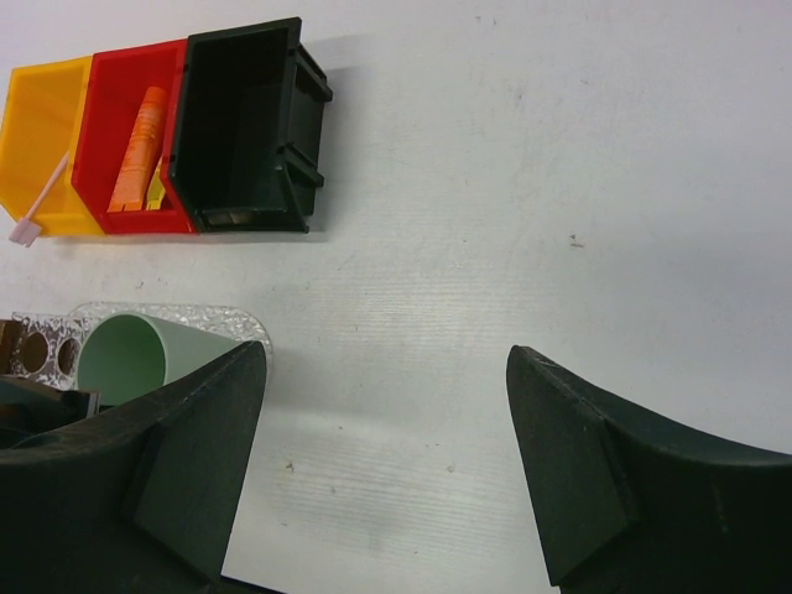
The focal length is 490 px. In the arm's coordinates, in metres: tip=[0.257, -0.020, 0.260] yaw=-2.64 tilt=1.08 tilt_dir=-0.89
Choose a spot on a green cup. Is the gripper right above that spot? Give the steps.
Green cup: at (133, 353)
Where the gripper would land: (490, 375)
Offset right in the image ≈ -0.275 m
Offset up in the image ≈ 0.015 m
Image right, in the arm's axes = (cos(yaw), sin(yaw)) = (cos(-2.64), sin(-2.64)) = (-0.877, -0.481)
Image up, in the arm's axes = (-sin(yaw), cos(yaw)) = (0.481, -0.877)
Move = offset right × image right + offset up × image up = -0.275 × (-0.877, -0.481) + 0.015 × (0.481, -0.877) = (0.248, 0.119) m
Target = tip + move = (0.257, -0.020) + (0.248, 0.119) = (0.505, 0.099) m
Distance to move = √(0.248² + 0.119²) = 0.275 m
Lined up (within 0.02 m)? 0.275 ≥ 0.02, so no
